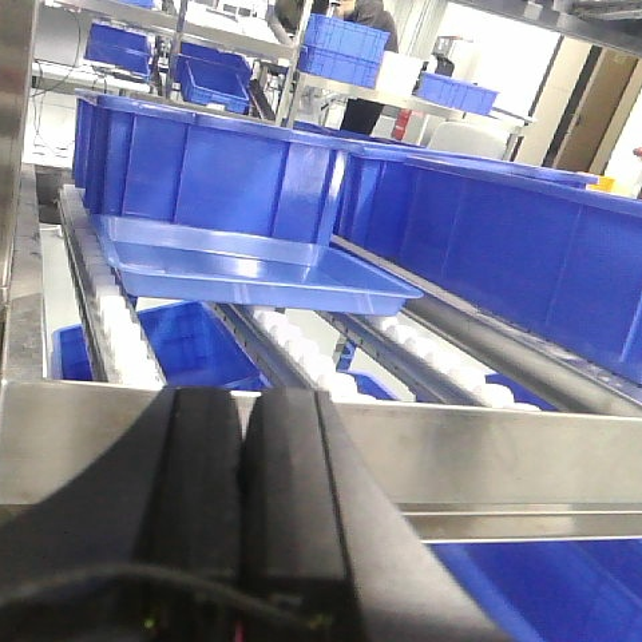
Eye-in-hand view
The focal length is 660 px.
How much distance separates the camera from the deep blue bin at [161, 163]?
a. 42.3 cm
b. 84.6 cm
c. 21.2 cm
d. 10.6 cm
b. 84.6 cm
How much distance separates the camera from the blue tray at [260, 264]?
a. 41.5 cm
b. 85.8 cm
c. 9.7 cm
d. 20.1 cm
b. 85.8 cm
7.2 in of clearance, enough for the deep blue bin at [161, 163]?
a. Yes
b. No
a. Yes
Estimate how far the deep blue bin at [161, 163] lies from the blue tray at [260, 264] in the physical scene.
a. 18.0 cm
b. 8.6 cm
a. 18.0 cm
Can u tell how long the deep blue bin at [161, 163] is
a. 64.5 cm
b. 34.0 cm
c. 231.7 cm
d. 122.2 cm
b. 34.0 cm
